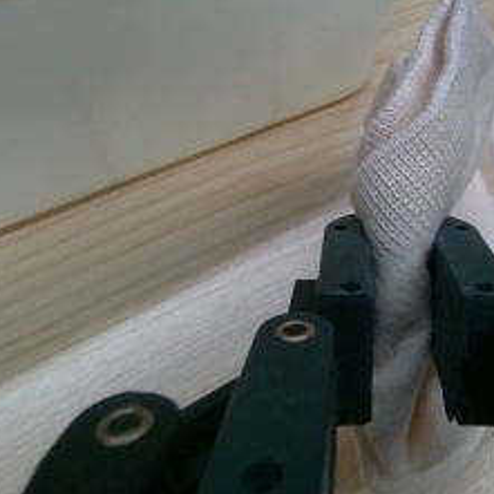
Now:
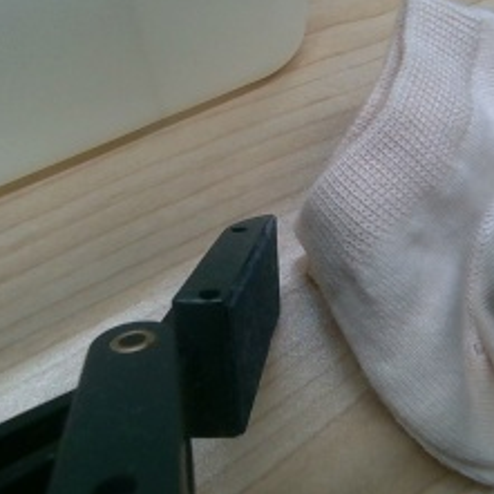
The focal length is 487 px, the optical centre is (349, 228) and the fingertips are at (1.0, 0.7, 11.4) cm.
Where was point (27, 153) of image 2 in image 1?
[191, 142]
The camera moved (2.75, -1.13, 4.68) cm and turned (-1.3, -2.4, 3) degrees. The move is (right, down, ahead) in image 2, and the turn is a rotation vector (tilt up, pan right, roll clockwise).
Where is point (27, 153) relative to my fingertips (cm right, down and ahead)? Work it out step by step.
Match in image 1: (191, 142)
Lens distortion: small
Corrected for the turn = (191, 142) rotated by (1.3, 2.4, -3) degrees = (208, 140)
Shift in x = 208 - 27 = 181 px
Pixels from centre = 208 - 349 = -141 px
Depth = (focal length * move right - pixels from centre * move ahead) / shift = (487 * 2.75 - (-141) * 4.68) / 181 = (1339.25 - (-659.88)) / 181 = 1999.13 / 181 = 11.0 cm
Right of the camera = (x - centre x) * depth / focal length = (27 - 349) * 11.0 / 487 = -7.3 cm
Down from the camera = (y - centre y) * depth / focal length = (153 - 228) * 11.0 / 487 = -1.7 cm
From the fingertips = (right, down, depth) - fingertips = (-7.3, -1.7, 11.0) - (1.0, 0.7, 11.4) = (-8.3, -2.4, -0.4) cm
Would the fingertips close on that exact spot? no
